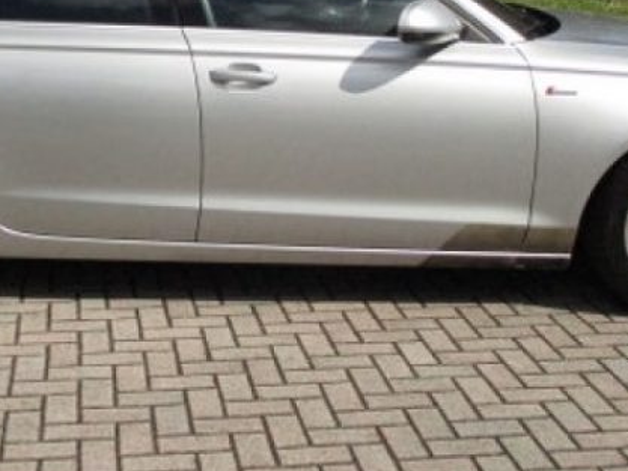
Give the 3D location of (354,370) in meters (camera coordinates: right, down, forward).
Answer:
(0.14, 0.47, 4.38)

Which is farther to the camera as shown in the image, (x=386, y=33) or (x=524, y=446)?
(x=386, y=33)

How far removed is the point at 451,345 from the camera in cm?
465

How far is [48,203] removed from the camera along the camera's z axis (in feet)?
15.4

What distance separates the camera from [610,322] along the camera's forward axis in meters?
4.97

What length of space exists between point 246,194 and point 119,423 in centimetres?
115

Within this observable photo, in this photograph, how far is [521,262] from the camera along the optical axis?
16.1ft

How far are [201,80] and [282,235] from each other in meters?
0.68

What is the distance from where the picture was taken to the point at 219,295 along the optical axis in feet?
16.7

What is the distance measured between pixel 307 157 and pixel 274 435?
121cm

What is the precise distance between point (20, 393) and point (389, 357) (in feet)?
4.31

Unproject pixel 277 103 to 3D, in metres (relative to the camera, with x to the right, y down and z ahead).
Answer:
(-0.14, -0.50, 4.61)

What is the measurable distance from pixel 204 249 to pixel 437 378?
1.06 meters

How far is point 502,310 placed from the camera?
5.05 metres

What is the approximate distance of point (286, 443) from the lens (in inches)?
150

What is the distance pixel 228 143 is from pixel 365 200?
569 mm

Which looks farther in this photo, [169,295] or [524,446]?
[169,295]

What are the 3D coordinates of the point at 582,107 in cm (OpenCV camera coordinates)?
(101, -49, 473)

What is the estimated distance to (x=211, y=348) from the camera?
14.9 feet

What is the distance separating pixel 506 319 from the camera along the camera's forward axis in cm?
495

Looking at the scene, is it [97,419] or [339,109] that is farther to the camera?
[339,109]
